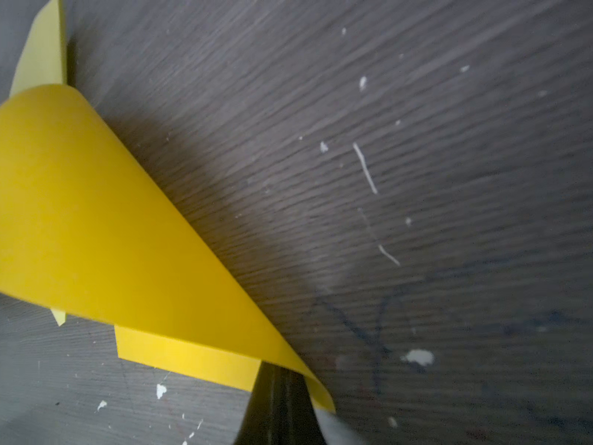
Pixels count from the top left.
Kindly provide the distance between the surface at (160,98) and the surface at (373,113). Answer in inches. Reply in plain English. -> The real-world distance between the surface at (160,98) and the surface at (373,113) is approximately 4.1 inches.
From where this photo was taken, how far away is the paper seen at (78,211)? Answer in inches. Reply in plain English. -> Judging by eye, the paper seen at (78,211) is 3.2 inches from the camera.
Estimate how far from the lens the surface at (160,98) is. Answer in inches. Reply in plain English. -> In this image, the depth of the surface at (160,98) is roughly 4.8 inches.
